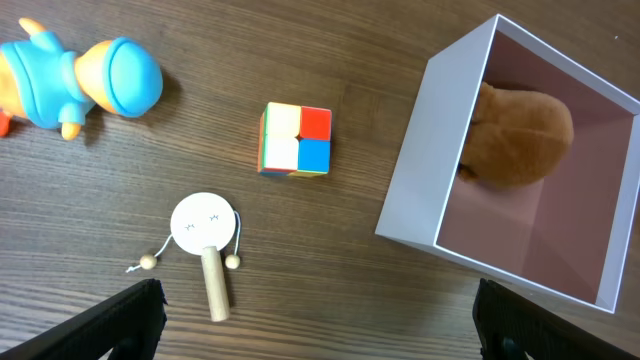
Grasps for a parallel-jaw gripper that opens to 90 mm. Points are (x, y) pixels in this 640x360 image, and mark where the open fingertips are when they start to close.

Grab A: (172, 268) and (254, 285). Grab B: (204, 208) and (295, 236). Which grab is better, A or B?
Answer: A

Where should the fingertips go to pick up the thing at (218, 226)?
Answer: [[174, 264], [250, 212]]

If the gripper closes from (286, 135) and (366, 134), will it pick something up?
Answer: No

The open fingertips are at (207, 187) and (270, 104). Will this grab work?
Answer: No

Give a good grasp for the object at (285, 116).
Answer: [[247, 142], [331, 148]]

